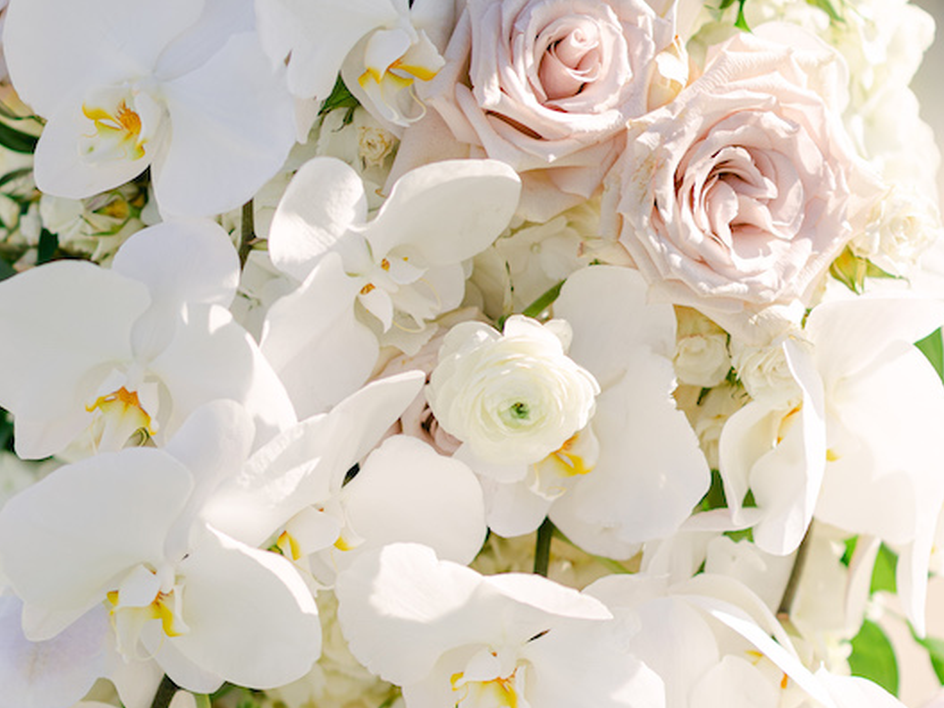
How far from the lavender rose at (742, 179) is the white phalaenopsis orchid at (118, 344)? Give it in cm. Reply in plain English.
Looks like 20.8cm.

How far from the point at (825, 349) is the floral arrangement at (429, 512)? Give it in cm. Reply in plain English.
Looks like 15.1cm.

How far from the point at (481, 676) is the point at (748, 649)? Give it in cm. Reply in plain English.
Looks like 9.6cm.

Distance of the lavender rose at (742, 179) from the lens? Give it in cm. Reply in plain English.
The camera is 95.4cm from the lavender rose at (742, 179).

